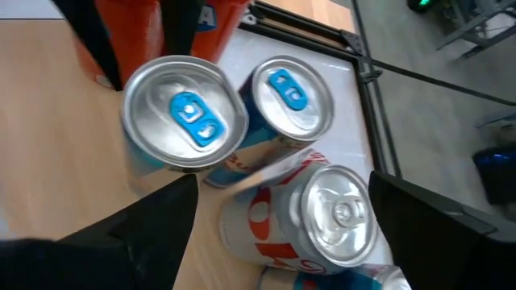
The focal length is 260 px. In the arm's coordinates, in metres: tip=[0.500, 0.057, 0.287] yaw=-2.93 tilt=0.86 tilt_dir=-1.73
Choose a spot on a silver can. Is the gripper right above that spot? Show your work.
Silver can: at (185, 118)
Spot straight below the gripper: (206, 226)
Gap right in the picture ~ -0.042 m
Gap up in the picture ~ 0.026 m
Picture right, in the arm's axes = (cos(yaw), sin(yaw)) = (cos(-2.93), sin(-2.93)) = (-0.978, -0.210)
Picture up, in the arm's axes = (-sin(yaw), cos(yaw)) = (0.210, -0.978)
Move = gap right * picture right + gap up * picture up = -0.042 * (-0.978, -0.210) + 0.026 * (0.210, -0.978) = (0.047, -0.017) m
Target = tip + move = (0.500, 0.057) + (0.047, -0.017) = (0.547, 0.040) m
Length of the move = sqrt(0.047**2 + (-0.017)**2) = 0.050 m
Lined up (within 0.02 m)? 0.050 >= 0.02, so no
